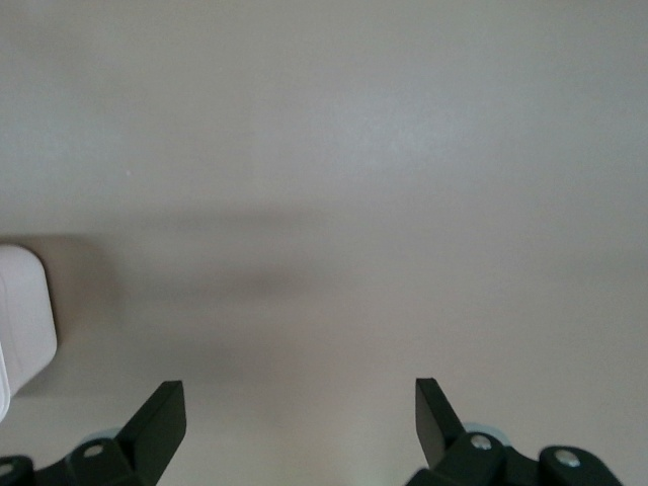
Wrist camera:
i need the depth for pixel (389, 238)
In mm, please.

575

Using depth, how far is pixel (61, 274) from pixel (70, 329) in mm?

88

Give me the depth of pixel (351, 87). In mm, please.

534

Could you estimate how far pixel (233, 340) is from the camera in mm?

606

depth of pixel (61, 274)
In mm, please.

585

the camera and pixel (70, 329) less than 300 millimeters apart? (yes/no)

No.

